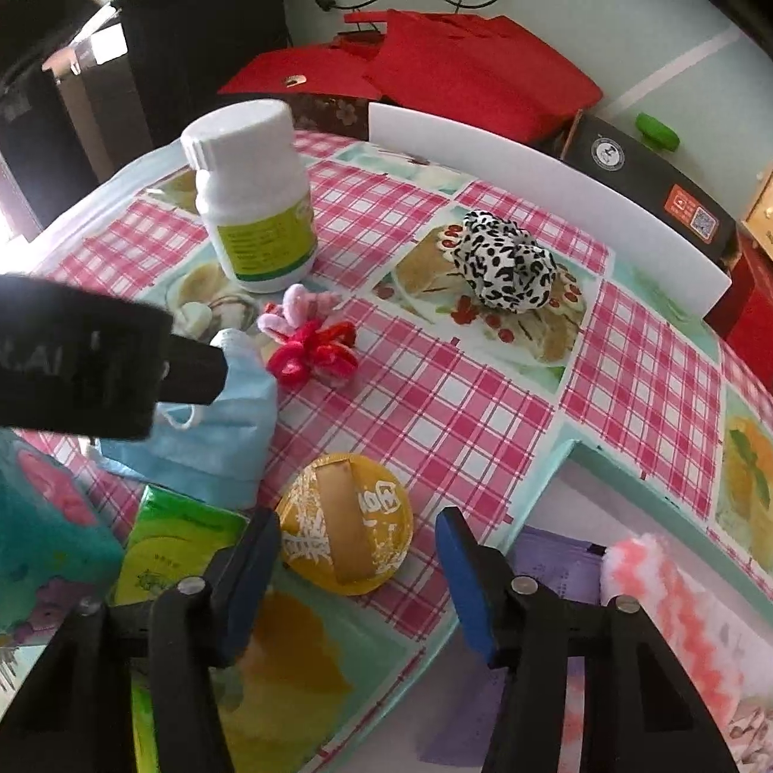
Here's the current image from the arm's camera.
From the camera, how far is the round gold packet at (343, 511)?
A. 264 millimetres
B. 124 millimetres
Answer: B.
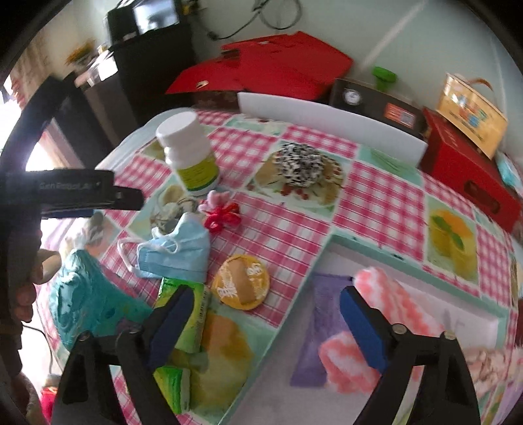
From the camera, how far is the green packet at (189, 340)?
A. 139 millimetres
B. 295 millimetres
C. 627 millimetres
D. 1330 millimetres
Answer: A.
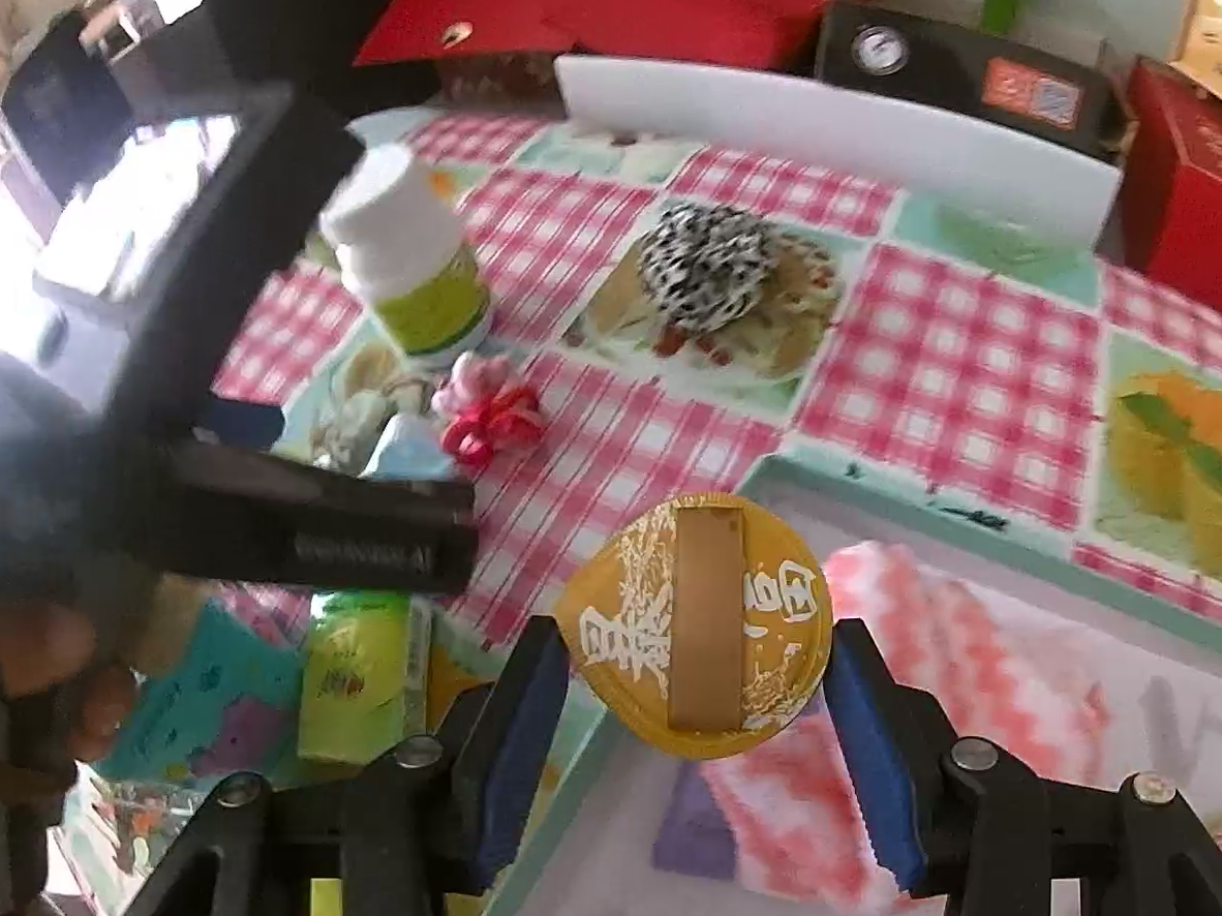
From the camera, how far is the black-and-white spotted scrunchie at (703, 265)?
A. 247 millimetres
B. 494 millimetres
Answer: A.
